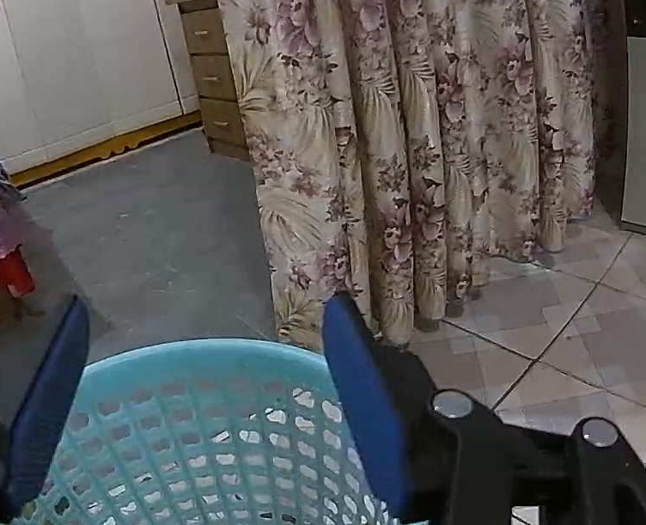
Point [17, 13] appears at a camera distance of 7 ft.
Point [126, 52] appears at a camera distance of 8 ft.
Point [640, 338] appears at a camera distance of 3 ft.
Point [186, 96] appears at a camera distance of 9 ft.
Point [218, 15] appears at a camera distance of 6 ft.
Point [110, 167] appears at a camera distance of 8 ft.
